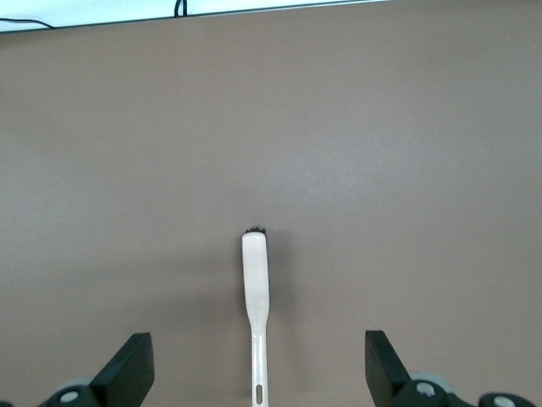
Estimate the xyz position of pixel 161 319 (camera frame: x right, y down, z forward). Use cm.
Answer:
(-19.2, 20.3, 63.2)

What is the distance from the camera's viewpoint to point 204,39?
62.7 centimetres

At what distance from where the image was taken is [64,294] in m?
0.641

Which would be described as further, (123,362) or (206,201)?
(206,201)

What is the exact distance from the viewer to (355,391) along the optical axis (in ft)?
2.019

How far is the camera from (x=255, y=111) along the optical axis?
0.623 metres

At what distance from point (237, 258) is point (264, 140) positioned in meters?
0.209

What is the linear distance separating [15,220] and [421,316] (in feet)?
2.402

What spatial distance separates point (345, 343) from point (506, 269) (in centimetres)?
30.5

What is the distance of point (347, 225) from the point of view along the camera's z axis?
0.615 metres

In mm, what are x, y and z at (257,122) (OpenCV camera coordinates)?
(-24, -140, 622)

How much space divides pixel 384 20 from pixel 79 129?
1.845 feet

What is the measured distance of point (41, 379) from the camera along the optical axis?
0.643 metres

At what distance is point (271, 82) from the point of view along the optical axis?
2.038 ft

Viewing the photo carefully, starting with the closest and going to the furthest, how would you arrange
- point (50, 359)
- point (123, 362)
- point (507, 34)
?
point (123, 362)
point (507, 34)
point (50, 359)

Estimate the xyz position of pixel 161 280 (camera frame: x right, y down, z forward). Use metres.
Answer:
(-0.191, 0.134, 0.632)

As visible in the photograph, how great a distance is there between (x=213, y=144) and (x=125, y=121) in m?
0.161

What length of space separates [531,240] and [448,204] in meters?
0.156

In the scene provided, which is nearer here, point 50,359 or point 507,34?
point 507,34

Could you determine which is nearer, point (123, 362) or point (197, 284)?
point (123, 362)

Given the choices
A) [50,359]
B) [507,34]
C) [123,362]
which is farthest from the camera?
[50,359]

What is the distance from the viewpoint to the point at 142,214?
63.3 centimetres

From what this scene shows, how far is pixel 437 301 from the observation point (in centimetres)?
60.8
